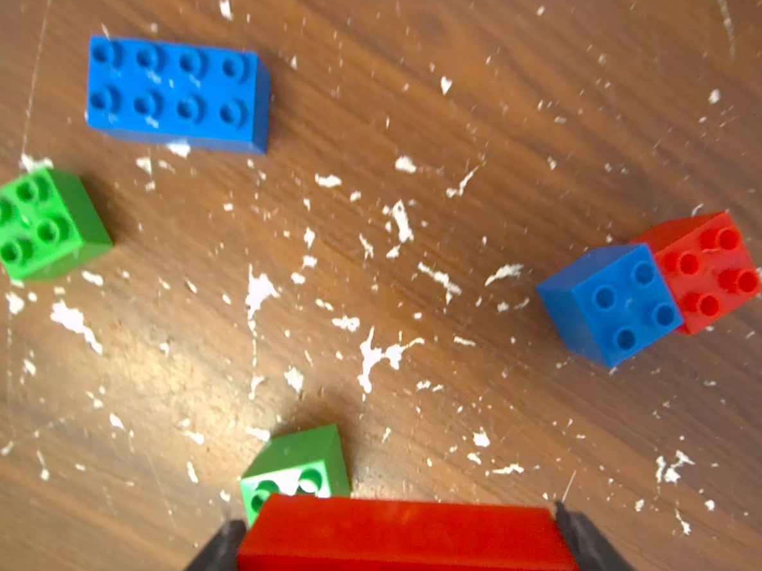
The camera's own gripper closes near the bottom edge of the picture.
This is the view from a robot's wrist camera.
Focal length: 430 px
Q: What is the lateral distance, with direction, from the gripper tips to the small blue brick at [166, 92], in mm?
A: Looks like 88 mm left.
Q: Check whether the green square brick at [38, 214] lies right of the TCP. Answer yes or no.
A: no
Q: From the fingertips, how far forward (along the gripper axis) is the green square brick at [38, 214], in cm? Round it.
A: About 10 cm.
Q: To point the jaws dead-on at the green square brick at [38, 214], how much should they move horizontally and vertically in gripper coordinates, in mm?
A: To line the gripper up with the green square brick at [38, 214] in its own frame, it should move 138 mm left and 41 mm up.
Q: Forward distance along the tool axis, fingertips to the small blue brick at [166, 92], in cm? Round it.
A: The small blue brick at [166, 92] is 12 cm ahead.
